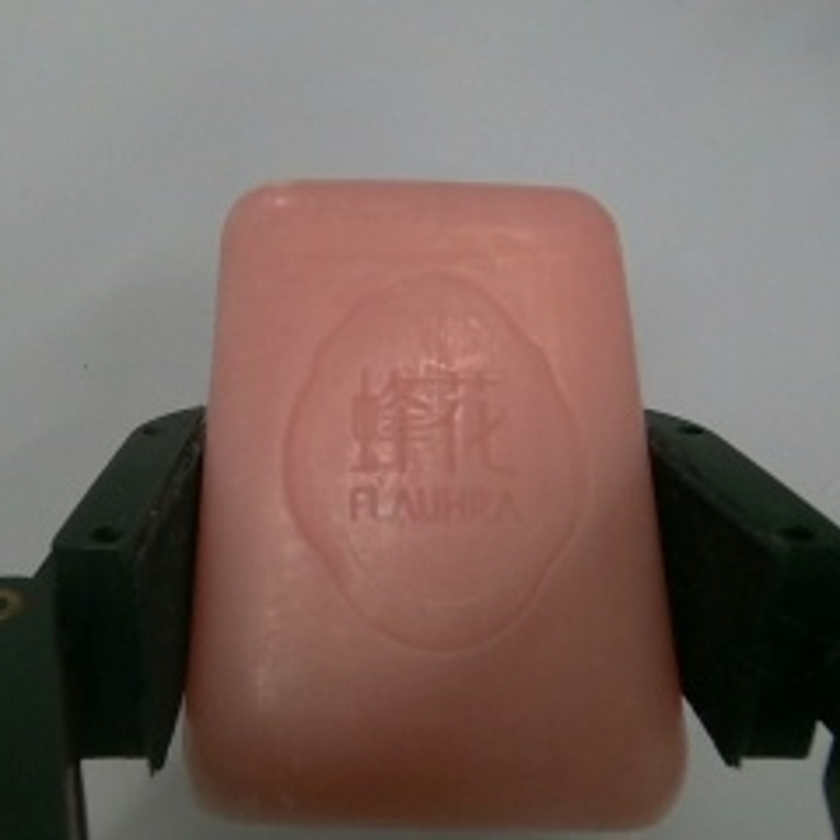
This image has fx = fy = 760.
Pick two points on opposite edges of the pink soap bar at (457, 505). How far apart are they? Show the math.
True size: about 5.0 cm
Endpoints: (206, 500), (653, 509)
Size in pixels = sqrt((653 - 206)^2 + (509 - 500)^2) = 447 px
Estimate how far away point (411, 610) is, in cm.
7.8
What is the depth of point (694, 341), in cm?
15.0
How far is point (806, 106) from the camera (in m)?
0.172
